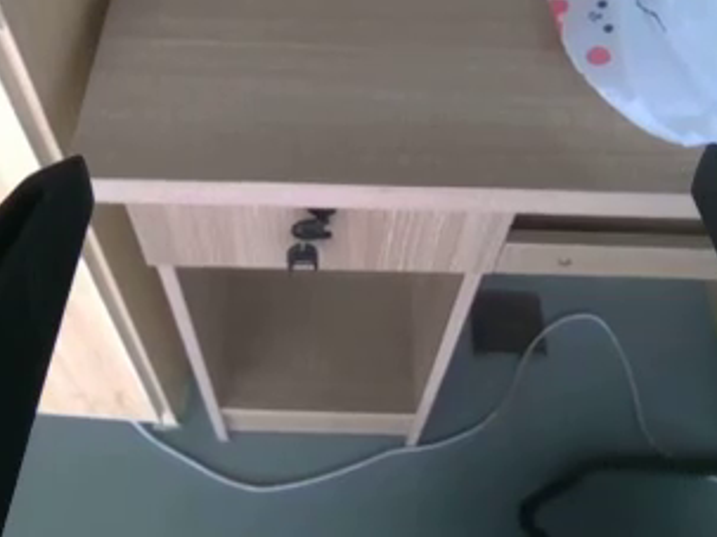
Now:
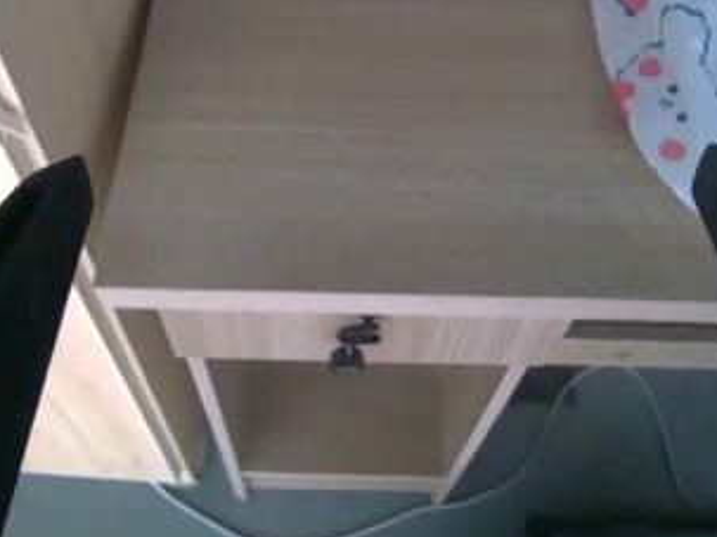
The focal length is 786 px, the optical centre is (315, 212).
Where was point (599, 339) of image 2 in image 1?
[542, 244]
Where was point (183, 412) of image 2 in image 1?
[164, 349]
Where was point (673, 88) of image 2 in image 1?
[602, 3]
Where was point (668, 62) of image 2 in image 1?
out of view
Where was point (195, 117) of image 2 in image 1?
[163, 34]
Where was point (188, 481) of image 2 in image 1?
[170, 423]
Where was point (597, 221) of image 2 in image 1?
[531, 124]
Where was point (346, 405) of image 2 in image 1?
[322, 348]
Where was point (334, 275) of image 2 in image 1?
[287, 168]
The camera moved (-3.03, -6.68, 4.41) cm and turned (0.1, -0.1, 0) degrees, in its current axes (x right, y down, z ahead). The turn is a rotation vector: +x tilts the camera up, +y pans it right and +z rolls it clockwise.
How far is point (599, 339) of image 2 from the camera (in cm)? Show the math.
Same point in image 1: (542, 244)
Lens distortion: small
Corrected for the turn = (542, 244) rotated by (-0.1, 0.1, 0) degrees = (544, 245)
Disparity in y = 245 - 339 = -94 px
Pixels from centre = 245 - 212 = 33 px
Depth = (focal length × move down - pixels from centre × move ahead) / disparity = (786 × (-6.68) - 33 × 4.41) / (-94) = (-5250.48 - 145.53) / (-94) = -5396.01 / (-94) = 57.4 cm
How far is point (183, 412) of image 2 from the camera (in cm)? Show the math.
Same point in image 1: (164, 349)
Lens distortion: small
Corrected for the turn = (164, 349) rotated by (-0.1, 0.1, 0) degrees = (165, 350)
Disparity in y = 350 - 412 = -62 px
Pixels from centre = 350 - 212 = 138 px
Depth = (focal length × move down - pixels from centre × move ahead) / disparity = (786 × (-6.68) - 138 × 4.41) / (-62) = (-5250.48 - 608.58) / (-62) = -5859.06 / (-62) = 94.5 cm
